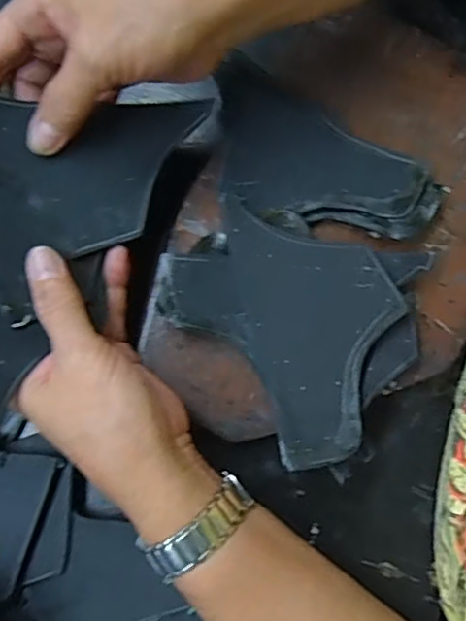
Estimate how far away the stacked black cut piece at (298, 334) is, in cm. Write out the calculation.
Edge pixels: (173, 256), (338, 462)
Real size ≈ 14.1 cm
Size in the image = √((338 − 173)² + (462 − 256)²) = 264 px
Focal length ≈ 570 px
Distance from the camera = focal length × real size / size in the image = 570 × 14.1 / 264 = 30.4 cm
